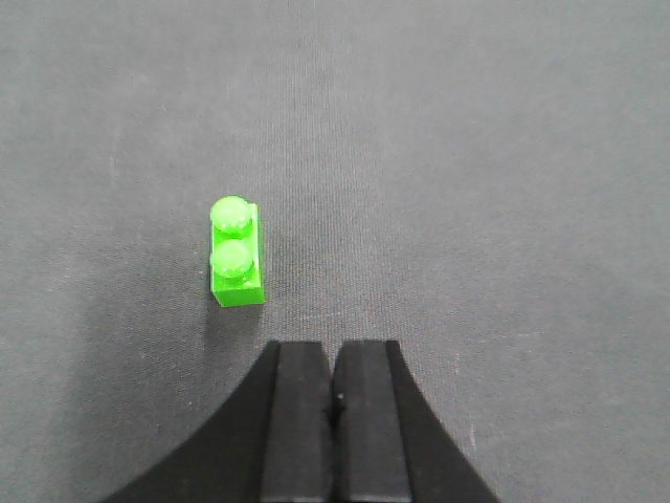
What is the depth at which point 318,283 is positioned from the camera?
0.370 metres

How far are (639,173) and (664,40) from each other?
0.159 metres

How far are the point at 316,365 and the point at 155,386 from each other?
0.268 metres

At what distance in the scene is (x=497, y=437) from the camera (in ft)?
1.083

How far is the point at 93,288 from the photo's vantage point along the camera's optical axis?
364 mm

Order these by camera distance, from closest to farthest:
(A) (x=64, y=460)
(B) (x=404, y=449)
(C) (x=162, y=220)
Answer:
(B) (x=404, y=449) → (A) (x=64, y=460) → (C) (x=162, y=220)

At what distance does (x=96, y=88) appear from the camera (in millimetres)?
435

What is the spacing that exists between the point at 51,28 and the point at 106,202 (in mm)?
188

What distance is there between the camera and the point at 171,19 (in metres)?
0.470

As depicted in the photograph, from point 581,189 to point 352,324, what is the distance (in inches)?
8.41

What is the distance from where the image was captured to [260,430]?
8.5 centimetres

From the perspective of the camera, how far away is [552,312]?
1.200 feet

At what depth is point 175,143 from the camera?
414 mm

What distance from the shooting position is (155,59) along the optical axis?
45.0 cm

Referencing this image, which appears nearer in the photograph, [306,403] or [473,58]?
[306,403]

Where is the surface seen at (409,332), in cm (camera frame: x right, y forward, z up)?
(6.1, 35.6, -7.1)

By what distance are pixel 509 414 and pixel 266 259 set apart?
192mm

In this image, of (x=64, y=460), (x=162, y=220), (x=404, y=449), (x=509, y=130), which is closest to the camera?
(x=404, y=449)

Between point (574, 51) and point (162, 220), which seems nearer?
point (162, 220)

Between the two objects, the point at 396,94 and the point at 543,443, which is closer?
the point at 543,443

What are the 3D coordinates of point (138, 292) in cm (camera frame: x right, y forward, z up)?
(-12.7, 36.4, -4.5)

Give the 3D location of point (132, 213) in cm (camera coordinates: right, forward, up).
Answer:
(-14.0, 38.8, 1.1)
